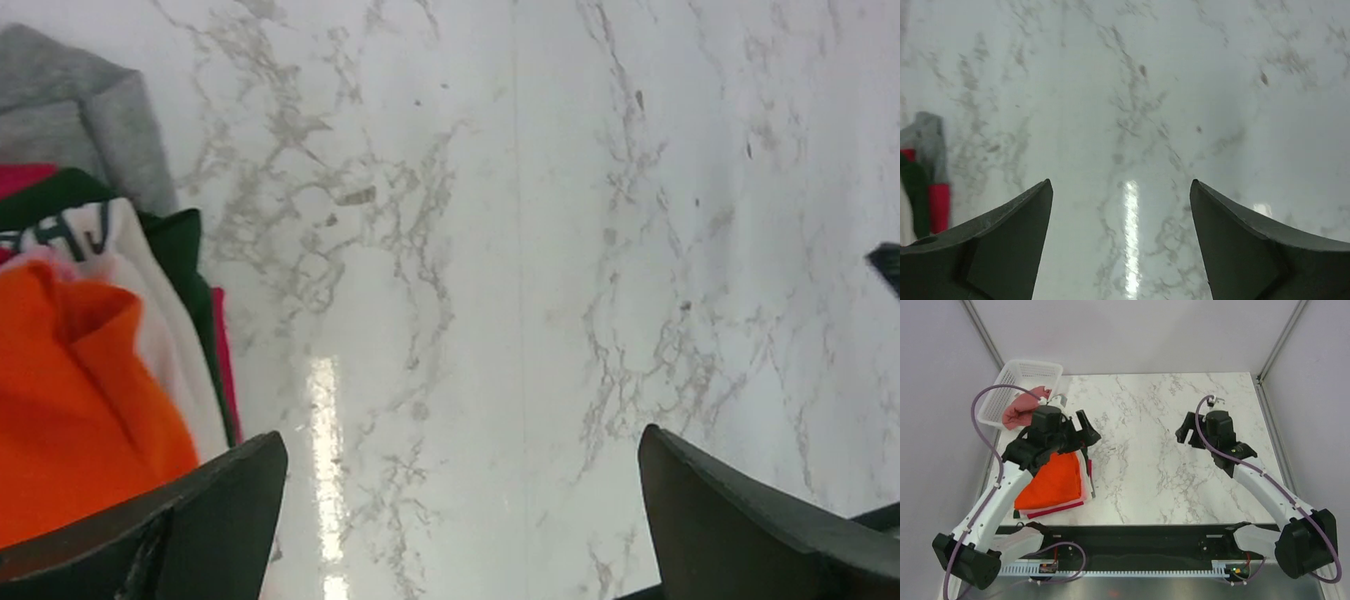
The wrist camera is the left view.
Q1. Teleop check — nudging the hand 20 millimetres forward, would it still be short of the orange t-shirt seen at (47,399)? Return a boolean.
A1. True

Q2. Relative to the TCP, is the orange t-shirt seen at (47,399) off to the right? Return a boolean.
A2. False

